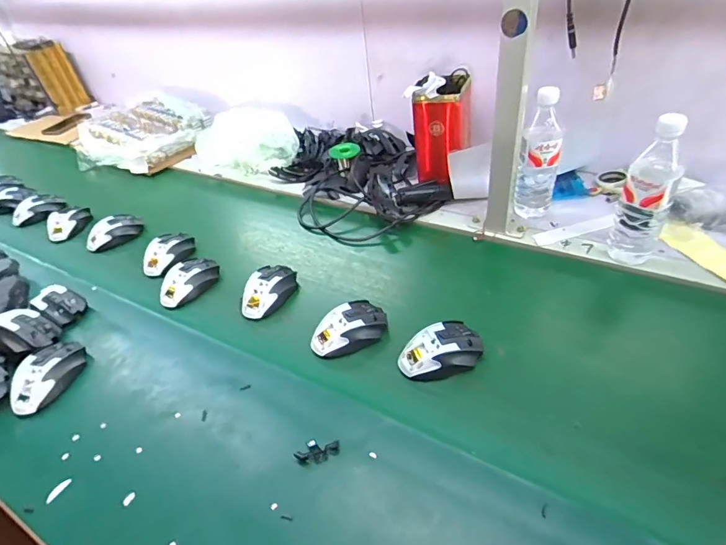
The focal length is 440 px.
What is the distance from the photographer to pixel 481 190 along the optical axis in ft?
2.77

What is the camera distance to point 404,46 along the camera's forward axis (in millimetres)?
956

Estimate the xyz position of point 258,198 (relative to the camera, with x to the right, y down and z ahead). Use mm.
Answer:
(-244, -171, 1026)

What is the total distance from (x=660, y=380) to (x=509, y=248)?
28.7cm

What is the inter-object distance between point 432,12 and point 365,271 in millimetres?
529

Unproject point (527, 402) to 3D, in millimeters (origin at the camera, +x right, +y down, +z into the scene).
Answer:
(210, 166, 562)

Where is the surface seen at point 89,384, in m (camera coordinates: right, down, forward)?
(-0.402, 0.165, 0.646)

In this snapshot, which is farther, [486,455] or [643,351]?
[643,351]

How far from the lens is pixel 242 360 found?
2.091ft

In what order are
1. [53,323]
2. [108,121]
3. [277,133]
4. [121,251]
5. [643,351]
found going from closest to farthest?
1. [643,351]
2. [53,323]
3. [121,251]
4. [277,133]
5. [108,121]

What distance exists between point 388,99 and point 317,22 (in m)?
0.26

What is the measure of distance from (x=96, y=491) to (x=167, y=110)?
1.08 meters

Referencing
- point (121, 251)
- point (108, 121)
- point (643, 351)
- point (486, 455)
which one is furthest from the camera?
point (108, 121)

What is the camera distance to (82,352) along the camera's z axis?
66.9cm

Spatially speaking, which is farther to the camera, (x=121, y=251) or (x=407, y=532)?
(x=121, y=251)

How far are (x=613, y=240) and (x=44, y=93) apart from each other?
6.013 feet

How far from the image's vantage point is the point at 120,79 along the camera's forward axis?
5.065 feet

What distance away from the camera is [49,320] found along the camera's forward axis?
27.71 inches

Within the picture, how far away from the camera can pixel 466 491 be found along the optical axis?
1.549 feet

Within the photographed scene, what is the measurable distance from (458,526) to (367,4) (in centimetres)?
98.2

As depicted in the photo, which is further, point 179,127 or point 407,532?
point 179,127

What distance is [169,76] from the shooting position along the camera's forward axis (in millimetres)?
1439

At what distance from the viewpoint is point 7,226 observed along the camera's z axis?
104.5 centimetres
